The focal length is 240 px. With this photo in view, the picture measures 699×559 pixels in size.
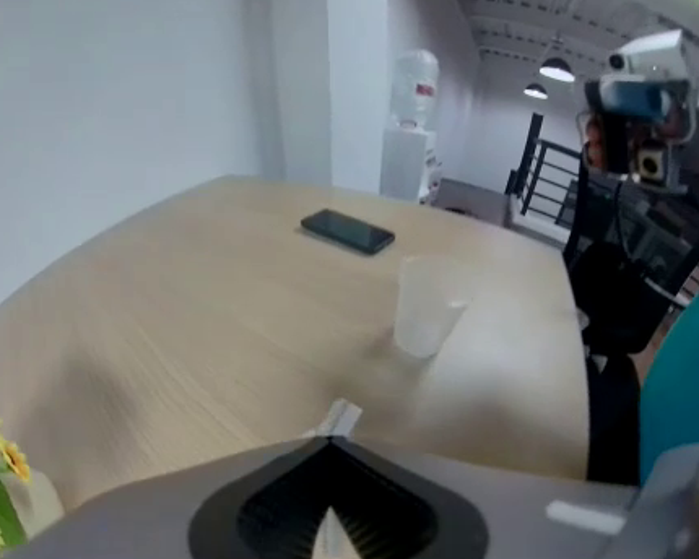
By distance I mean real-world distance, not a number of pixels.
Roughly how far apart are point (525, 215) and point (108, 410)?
11.354 ft

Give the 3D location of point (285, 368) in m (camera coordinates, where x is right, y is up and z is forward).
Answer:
(-0.056, -0.078, 0.202)

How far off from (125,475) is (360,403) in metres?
0.200

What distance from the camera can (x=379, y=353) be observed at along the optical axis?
0.727 feet

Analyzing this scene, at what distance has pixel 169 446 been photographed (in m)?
0.132

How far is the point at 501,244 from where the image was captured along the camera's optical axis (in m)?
0.423

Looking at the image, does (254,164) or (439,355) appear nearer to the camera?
(439,355)

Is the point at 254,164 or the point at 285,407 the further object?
the point at 254,164

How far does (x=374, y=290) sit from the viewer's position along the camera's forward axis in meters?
0.296

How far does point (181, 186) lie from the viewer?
0.661 meters

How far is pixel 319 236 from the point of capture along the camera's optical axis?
1.314 feet

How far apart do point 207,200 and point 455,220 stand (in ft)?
1.902

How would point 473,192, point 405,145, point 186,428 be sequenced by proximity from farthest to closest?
point 473,192 → point 405,145 → point 186,428

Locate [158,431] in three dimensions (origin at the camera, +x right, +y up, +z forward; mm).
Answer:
(-154, -119, 139)

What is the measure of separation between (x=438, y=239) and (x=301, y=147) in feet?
2.581

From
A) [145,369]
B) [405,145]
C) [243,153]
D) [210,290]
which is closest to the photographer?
[145,369]

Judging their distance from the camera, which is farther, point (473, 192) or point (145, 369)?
point (473, 192)

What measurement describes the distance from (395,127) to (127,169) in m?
1.377

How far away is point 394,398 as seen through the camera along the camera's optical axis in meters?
0.185

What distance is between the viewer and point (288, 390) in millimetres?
184

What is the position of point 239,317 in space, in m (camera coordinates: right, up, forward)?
(-0.119, -0.040, 0.247)

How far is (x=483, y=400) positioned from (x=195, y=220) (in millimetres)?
569

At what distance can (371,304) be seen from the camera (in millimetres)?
275
